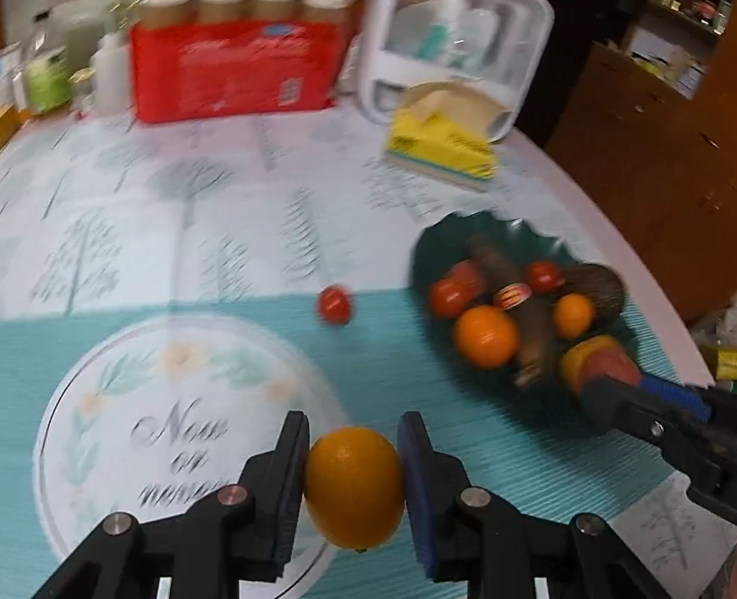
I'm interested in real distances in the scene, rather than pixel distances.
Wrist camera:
**Question:** Give me the direct distance from the spot at pixel 667,420 to the spot at pixel 417,42. Reply in plain English.
**Answer:** Just about 575 millimeters.

**Question:** Give me the direct distance from the spot at pixel 389,319 to the spot at pixel 30,202. Reply in plain English.
**Answer:** Just about 401 millimeters.

**Question:** Give me the direct distance from the spot at pixel 396,2 to the spot at pixel 412,21. Reply in plain English.
**Answer:** Just about 102 millimeters.

